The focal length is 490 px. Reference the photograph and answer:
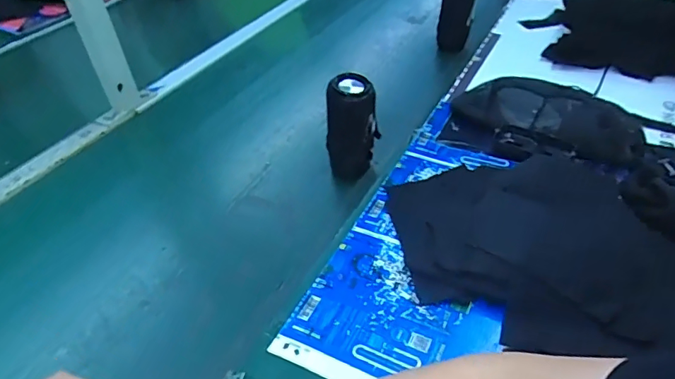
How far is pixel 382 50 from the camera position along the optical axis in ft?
3.249

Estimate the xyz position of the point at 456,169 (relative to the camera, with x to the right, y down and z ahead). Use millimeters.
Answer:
(162, -28, 666)

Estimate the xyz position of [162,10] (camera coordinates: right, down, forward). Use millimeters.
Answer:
(-464, -474, 1290)

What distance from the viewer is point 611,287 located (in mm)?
482

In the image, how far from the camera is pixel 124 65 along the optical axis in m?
0.809

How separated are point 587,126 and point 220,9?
1.225 meters

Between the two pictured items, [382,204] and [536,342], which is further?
[382,204]

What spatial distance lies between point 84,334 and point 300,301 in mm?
240

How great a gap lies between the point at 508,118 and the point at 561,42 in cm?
22.0

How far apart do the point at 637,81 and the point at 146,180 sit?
88.6 centimetres

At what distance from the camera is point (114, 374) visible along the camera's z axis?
489 mm

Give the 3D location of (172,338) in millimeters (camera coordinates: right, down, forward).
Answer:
(-175, 158, 515)

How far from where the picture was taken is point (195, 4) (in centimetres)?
134.2

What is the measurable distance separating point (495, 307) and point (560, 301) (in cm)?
6.2

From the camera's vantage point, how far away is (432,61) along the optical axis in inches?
39.79

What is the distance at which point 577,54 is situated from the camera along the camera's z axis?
83.5 centimetres

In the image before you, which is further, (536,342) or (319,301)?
(319,301)

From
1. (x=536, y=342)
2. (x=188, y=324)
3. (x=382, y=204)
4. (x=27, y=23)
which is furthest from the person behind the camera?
(x=27, y=23)

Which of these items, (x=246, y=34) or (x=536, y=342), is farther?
(x=246, y=34)

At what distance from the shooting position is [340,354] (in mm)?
489

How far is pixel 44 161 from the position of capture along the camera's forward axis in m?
0.769

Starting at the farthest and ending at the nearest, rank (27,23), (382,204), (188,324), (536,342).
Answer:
1. (27,23)
2. (382,204)
3. (188,324)
4. (536,342)

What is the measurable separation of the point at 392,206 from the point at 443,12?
464mm
